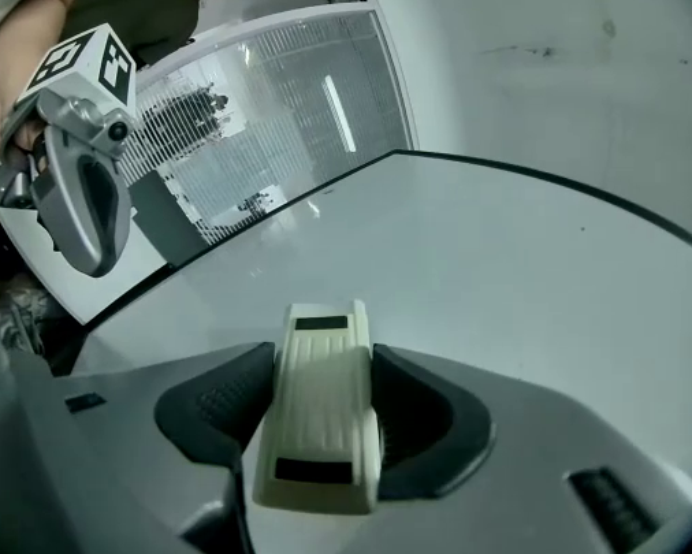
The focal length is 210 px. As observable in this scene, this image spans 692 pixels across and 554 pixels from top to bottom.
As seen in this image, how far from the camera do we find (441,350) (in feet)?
0.41

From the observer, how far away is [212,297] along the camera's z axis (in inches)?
9.31

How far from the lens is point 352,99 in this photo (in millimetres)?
869

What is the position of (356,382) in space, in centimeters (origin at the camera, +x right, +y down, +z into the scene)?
(0.5, 5.2, 9.8)

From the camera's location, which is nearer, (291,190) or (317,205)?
(317,205)

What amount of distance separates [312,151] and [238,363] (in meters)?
1.13

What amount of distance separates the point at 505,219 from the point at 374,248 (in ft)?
0.46

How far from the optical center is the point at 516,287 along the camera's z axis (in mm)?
131

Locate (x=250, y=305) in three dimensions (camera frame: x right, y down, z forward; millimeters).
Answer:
(-99, 32, 205)

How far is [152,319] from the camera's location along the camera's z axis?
246 millimetres

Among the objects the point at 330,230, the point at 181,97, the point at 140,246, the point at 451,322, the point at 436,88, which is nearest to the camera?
the point at 451,322

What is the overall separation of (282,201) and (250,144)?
344mm

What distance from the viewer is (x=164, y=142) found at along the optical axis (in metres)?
0.61

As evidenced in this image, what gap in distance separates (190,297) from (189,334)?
0.08 meters

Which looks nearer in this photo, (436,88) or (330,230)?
(330,230)

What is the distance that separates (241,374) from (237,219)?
1.11 meters

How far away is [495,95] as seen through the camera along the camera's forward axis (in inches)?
46.08

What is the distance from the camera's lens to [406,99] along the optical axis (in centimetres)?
96.4

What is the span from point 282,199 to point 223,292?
0.93 m

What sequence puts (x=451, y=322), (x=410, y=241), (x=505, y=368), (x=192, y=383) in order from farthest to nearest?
(x=410, y=241)
(x=451, y=322)
(x=505, y=368)
(x=192, y=383)

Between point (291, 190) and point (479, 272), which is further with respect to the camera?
point (291, 190)

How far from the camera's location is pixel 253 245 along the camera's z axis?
0.998 feet

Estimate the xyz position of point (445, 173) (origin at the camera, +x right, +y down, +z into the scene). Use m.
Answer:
(0.158, -0.157, 0.284)
